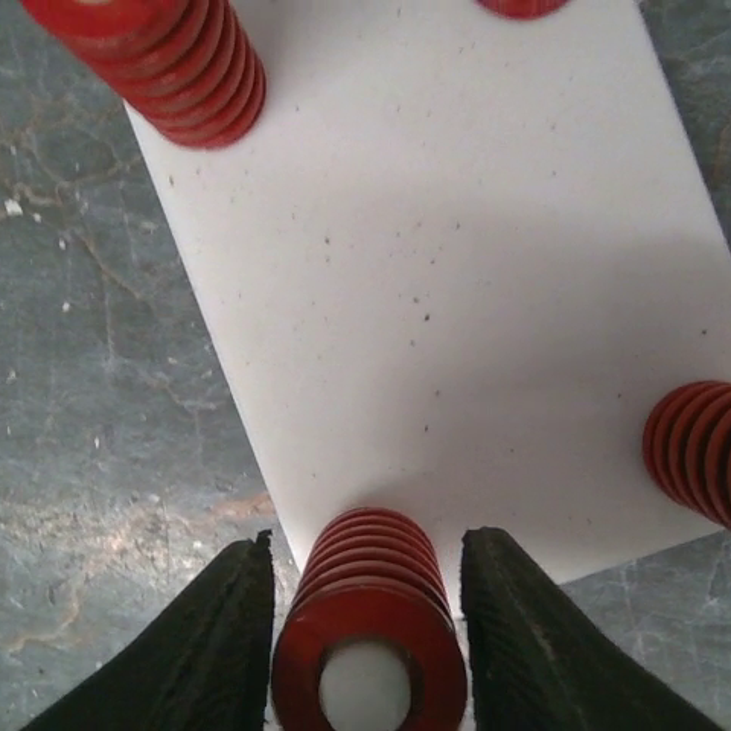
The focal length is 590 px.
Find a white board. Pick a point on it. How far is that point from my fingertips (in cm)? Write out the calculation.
Where the fingertips would meet: at (353, 566), depth ~ 9.6 cm
White board: at (459, 259), depth ~ 13.8 cm
Ahead = object depth - fingertip depth = 13.8 - 9.6 = 4.2 cm
Right of the fingertips ~ 2.5 cm
Down from the fingertips ~ -5.7 cm
Total distance = sqrt(ahead**2 + right**2 + down**2) = sqrt(4.2**2 + 2.5**2 + (-5.7)**2) = 7.5 cm
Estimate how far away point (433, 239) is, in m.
0.138
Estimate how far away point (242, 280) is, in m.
0.143
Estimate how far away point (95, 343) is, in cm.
16.1
